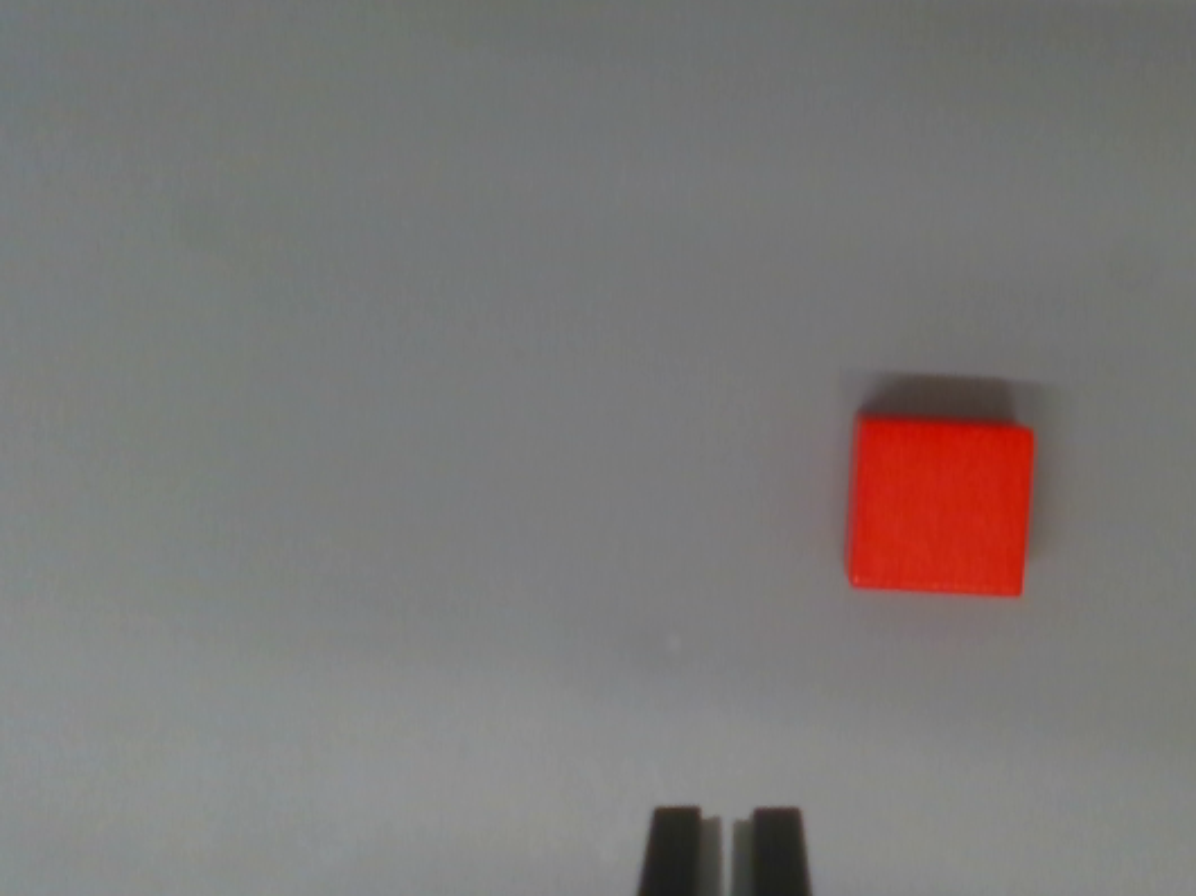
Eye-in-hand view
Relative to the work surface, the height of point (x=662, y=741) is 0.0 centimetres.
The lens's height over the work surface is 36.8 centimetres.
